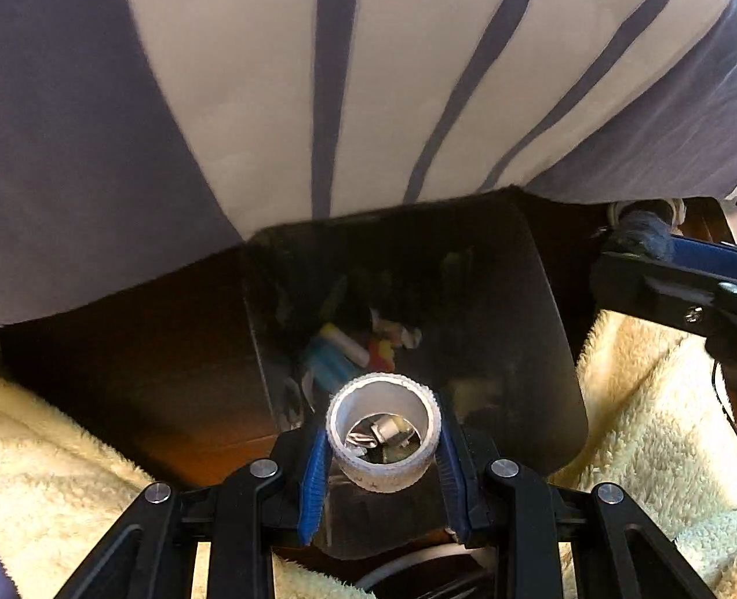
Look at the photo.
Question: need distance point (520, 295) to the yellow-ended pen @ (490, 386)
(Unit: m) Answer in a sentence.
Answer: I can't tell, because I don't see any yellow-ended pen.

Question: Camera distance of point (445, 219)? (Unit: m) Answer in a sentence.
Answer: I'd estimate 0.217 meters.

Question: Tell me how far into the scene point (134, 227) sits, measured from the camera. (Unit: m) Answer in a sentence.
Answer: I'd estimate 0.132 meters.

